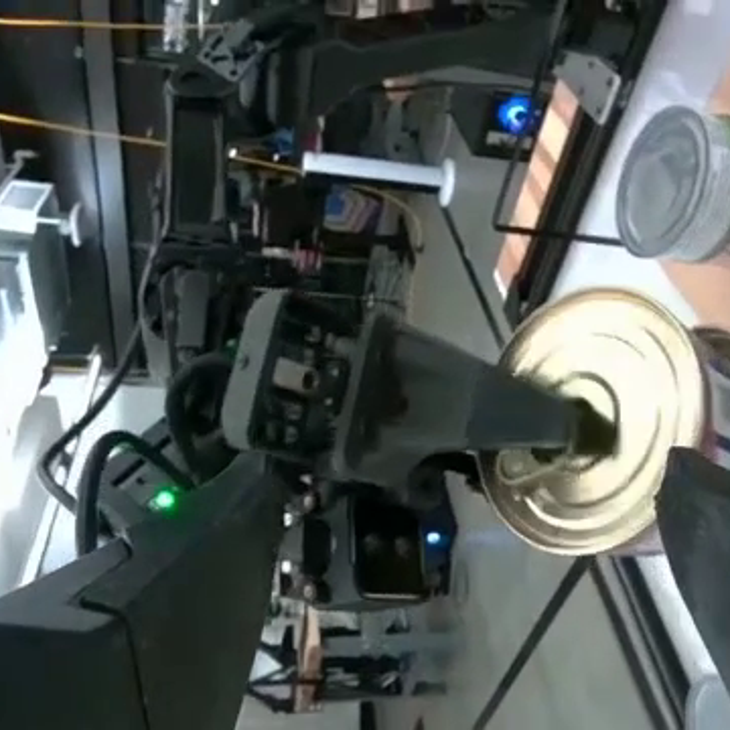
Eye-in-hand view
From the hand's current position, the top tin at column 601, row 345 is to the right.
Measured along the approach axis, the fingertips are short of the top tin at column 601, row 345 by 0.113 m.
